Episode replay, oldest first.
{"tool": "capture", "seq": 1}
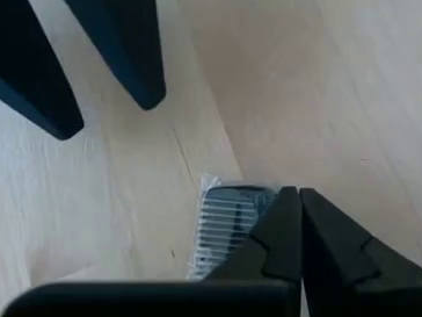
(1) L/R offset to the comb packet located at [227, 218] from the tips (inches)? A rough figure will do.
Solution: left 1
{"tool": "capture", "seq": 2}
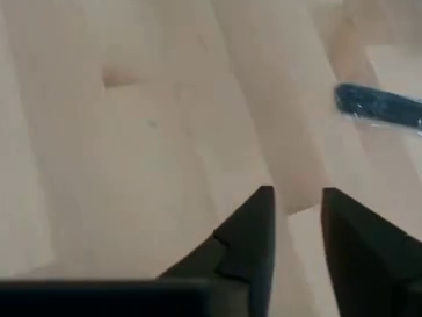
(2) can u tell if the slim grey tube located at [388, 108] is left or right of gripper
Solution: right
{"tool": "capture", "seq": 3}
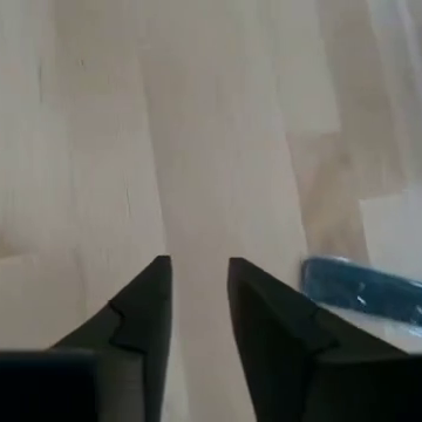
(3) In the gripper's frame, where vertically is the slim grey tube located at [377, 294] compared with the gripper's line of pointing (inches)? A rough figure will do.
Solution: down 3
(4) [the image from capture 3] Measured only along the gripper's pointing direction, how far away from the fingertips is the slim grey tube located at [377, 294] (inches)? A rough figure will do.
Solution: 5
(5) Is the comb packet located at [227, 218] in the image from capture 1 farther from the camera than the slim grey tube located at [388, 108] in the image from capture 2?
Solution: no
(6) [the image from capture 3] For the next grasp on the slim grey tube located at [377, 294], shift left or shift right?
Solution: right
